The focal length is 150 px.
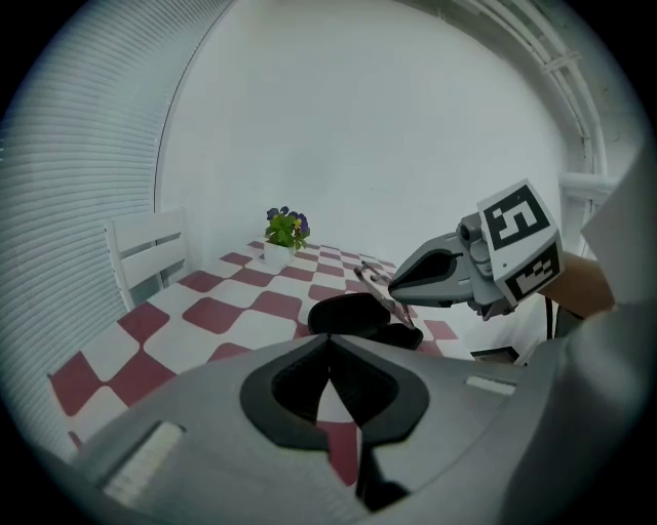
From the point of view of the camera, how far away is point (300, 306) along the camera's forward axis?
0.276m

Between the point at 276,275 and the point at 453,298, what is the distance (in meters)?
0.340

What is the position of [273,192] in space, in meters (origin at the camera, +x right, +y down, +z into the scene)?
(-0.238, -0.309, 0.632)

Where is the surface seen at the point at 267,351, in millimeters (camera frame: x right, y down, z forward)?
(-35, 52, 79)

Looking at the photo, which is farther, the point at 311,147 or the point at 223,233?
the point at 223,233

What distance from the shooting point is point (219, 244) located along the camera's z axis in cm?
71.6

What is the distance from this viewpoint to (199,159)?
0.538 metres

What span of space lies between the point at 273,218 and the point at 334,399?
35.3 centimetres

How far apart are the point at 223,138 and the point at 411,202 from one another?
92.5 cm

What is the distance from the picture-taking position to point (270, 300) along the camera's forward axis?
0.269 meters

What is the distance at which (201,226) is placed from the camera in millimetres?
654

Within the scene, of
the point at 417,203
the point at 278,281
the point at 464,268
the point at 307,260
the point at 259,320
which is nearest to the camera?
the point at 464,268

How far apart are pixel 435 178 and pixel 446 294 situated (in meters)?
0.727

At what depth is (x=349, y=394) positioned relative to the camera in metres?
0.080

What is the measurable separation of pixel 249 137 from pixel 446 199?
95.9 centimetres

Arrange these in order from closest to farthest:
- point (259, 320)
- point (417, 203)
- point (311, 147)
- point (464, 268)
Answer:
point (464, 268), point (259, 320), point (311, 147), point (417, 203)

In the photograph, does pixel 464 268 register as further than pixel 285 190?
No

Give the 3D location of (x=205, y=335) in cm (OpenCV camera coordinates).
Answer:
(-16.1, 9.8, 16.2)

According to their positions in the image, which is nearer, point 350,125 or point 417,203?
point 350,125

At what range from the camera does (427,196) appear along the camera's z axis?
2.029 feet

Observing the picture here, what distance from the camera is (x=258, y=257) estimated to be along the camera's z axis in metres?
0.429

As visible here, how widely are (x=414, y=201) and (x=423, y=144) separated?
28.0 cm

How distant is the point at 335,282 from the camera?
396 millimetres
